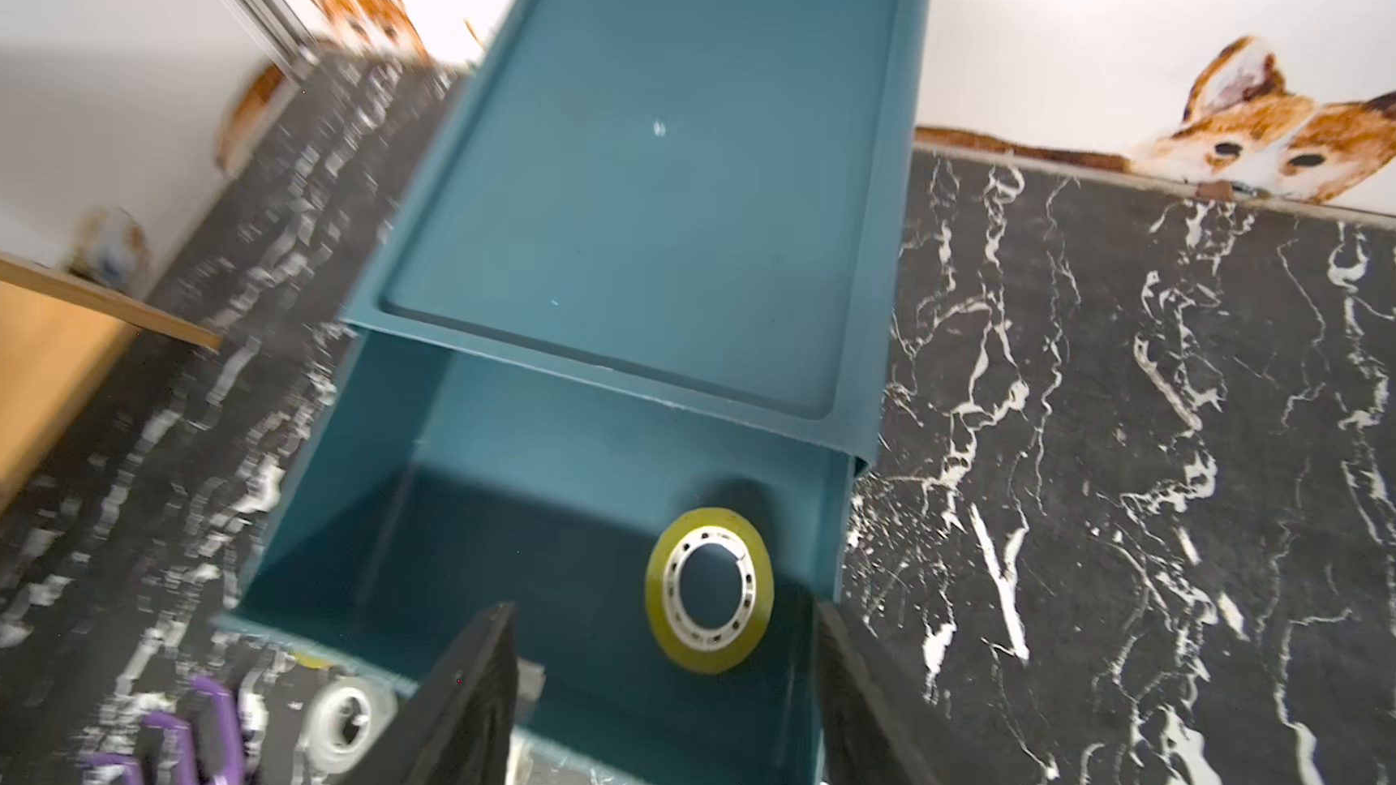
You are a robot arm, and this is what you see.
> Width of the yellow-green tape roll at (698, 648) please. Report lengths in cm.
About 4.6 cm
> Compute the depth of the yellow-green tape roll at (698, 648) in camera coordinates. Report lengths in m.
About 0.189 m
